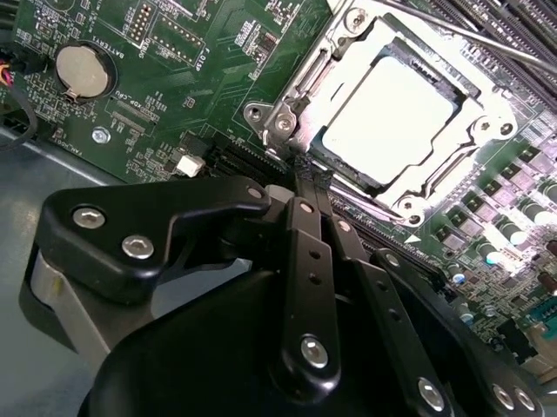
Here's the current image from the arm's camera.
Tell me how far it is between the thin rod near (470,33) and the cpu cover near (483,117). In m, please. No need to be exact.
about 0.03 metres
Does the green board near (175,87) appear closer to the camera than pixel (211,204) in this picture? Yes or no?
no
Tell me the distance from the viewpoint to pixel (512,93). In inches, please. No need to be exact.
about 5 inches
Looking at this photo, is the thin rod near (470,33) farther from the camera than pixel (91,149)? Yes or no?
no
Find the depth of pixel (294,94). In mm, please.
about 138 millimetres
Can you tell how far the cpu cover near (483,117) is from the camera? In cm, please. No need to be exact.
about 14 centimetres
